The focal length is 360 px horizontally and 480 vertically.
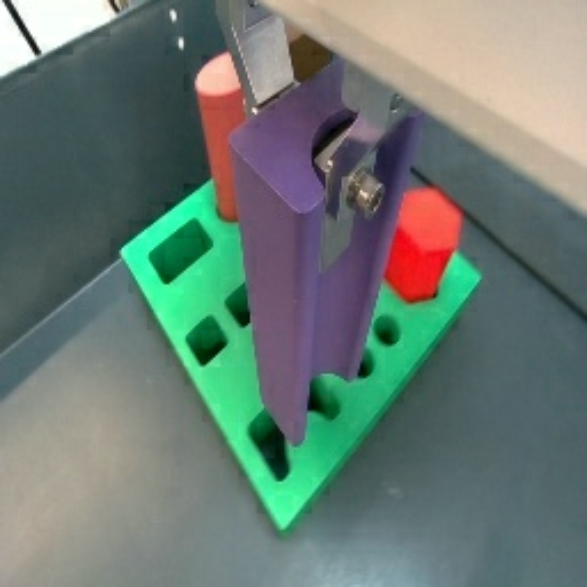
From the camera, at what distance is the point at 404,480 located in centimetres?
28.9

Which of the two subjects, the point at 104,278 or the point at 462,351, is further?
the point at 104,278

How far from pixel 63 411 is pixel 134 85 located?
232 mm

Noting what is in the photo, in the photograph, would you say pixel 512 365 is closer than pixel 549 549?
No

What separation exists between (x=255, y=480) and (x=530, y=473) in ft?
0.744

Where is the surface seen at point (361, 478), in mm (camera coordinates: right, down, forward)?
(60, 112, 289)

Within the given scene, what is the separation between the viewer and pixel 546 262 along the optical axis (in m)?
0.356

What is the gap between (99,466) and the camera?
0.963 feet

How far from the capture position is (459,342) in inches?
13.33

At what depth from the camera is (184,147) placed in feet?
1.279

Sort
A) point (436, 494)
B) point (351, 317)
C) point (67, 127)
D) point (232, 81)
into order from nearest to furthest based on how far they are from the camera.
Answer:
point (351, 317)
point (232, 81)
point (436, 494)
point (67, 127)

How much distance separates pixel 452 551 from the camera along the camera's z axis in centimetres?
26.8

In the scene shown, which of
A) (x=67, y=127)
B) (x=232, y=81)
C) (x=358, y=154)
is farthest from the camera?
(x=67, y=127)

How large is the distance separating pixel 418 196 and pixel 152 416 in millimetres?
262

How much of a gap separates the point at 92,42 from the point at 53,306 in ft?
0.623

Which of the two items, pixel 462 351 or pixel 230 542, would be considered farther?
pixel 462 351

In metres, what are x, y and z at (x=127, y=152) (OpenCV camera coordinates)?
(-0.158, -0.105, 0.351)

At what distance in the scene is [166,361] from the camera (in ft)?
1.090

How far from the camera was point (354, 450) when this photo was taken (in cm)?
28.8

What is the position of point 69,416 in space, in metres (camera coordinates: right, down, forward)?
(-0.190, 0.081, 0.311)

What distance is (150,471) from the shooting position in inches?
11.50

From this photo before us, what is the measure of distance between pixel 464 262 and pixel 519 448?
126mm

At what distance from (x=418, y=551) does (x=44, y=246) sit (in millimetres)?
375
